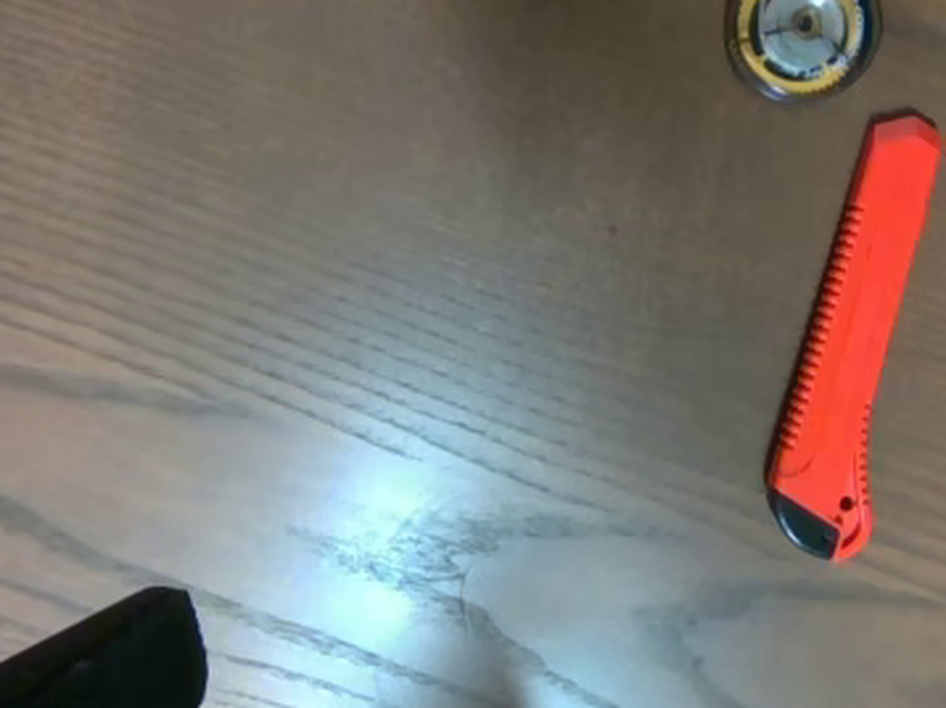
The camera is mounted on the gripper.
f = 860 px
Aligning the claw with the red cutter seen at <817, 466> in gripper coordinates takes 0.07m to the right and 0.09m down.
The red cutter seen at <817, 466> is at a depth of 0.28m.
